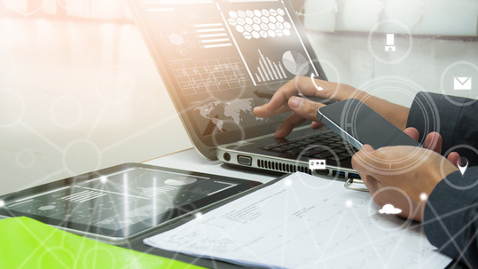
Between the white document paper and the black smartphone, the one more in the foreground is the white document paper.
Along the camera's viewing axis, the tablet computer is 79.4 centimetres out.
